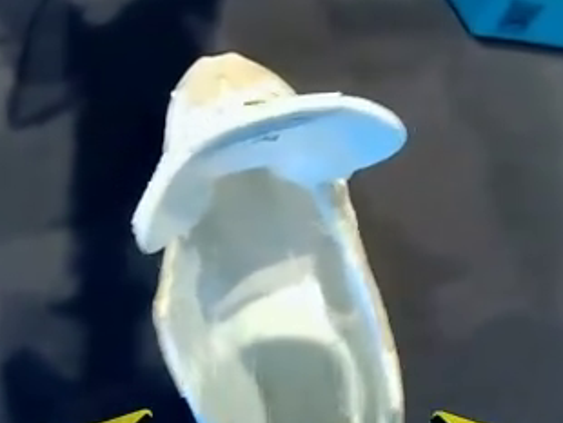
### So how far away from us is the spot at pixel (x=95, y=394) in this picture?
0.214m.

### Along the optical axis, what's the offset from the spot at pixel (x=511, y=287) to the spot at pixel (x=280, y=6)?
0.091m.

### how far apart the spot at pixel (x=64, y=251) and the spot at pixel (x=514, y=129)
0.375m.

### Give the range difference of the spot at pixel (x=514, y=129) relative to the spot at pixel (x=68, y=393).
0.071m.

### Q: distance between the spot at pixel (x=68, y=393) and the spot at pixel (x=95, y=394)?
0.023m.

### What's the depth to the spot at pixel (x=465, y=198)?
0.261m.

